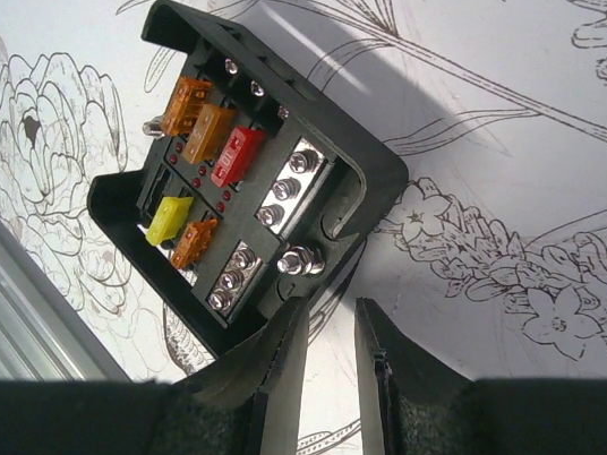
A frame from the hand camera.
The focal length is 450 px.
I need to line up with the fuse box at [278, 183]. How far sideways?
Left 1.2 centimetres.
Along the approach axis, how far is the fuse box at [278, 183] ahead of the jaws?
Roughly 1.6 centimetres.
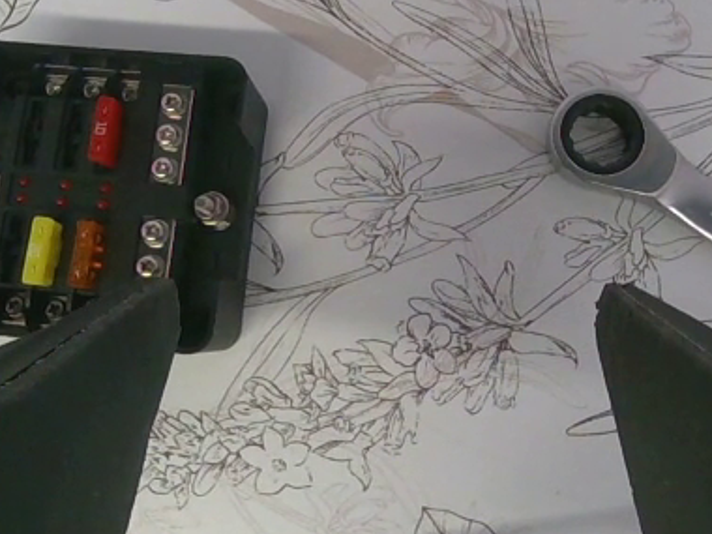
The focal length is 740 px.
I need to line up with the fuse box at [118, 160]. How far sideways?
Left 7.7 centimetres.
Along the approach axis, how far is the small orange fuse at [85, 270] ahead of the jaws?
Roughly 3.8 centimetres.
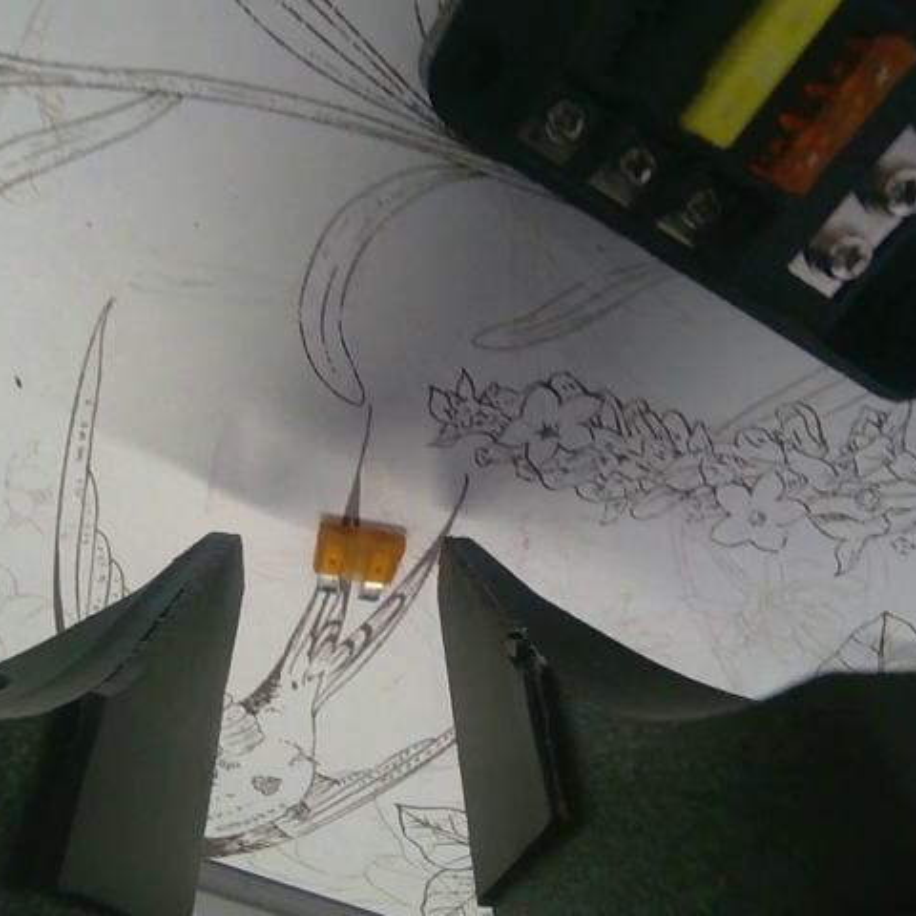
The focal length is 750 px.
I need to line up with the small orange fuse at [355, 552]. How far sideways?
Right 0.7 centimetres.
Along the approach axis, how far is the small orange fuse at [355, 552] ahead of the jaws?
Roughly 0.9 centimetres.
